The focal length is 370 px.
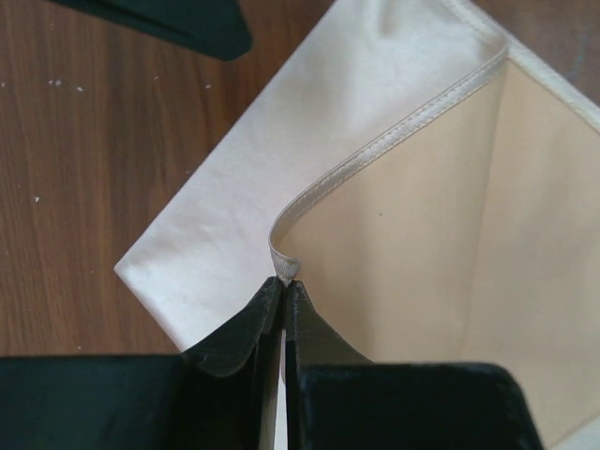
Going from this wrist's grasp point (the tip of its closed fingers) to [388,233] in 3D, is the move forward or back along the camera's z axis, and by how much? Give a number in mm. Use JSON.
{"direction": "forward", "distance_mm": 39}

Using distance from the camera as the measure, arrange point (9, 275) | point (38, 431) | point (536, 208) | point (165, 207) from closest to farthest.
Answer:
point (38, 431) → point (536, 208) → point (165, 207) → point (9, 275)

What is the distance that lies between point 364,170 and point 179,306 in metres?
0.14

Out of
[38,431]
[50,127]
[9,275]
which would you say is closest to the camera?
[38,431]

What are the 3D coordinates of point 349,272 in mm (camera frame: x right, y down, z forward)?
(23, 23, 192)

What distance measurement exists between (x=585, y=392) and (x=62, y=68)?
14.12 inches

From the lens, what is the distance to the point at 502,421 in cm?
3.1

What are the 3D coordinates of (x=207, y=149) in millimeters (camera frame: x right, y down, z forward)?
(-59, -47, 219)

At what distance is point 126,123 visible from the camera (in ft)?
0.77

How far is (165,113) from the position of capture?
8.86 inches

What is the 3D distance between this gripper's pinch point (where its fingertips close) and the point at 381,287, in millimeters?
62

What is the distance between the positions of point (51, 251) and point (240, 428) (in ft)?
0.88

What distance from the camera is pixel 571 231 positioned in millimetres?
167

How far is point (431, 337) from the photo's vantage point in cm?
18.6

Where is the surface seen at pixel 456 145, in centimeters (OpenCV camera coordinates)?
(7.3, -4.0, 17.7)

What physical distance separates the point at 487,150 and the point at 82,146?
0.25m

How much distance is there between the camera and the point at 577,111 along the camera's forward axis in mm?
163

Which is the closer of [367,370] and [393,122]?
[367,370]

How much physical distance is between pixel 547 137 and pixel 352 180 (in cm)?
9.2

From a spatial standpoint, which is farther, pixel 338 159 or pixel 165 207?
pixel 165 207

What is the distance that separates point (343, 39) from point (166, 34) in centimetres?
10.6

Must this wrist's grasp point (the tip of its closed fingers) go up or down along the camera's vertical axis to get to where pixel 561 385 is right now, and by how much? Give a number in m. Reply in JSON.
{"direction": "down", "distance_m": 0.051}

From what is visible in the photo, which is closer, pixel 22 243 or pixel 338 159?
pixel 338 159

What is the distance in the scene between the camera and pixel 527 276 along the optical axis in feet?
0.57

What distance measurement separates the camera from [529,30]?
16.8 cm

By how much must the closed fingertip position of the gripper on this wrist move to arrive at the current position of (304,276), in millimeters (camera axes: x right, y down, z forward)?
(7, 1, 48)

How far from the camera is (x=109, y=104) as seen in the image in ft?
0.78
